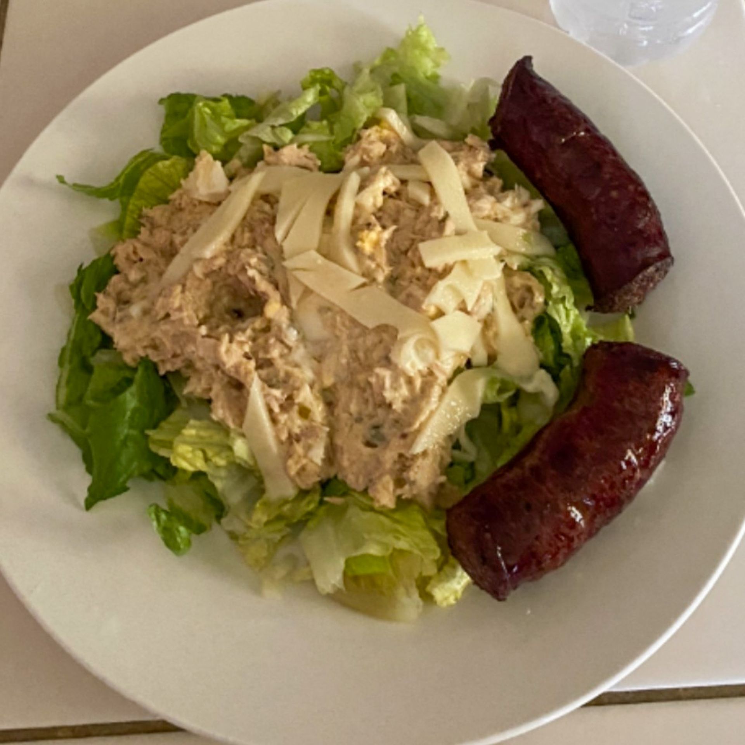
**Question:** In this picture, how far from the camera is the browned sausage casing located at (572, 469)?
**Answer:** 0.416 m

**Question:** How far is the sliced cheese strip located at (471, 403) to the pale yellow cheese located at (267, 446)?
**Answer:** 0.071 m

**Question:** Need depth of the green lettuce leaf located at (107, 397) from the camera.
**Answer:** 0.462 m

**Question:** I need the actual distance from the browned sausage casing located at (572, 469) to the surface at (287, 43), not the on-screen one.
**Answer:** 0.209 m

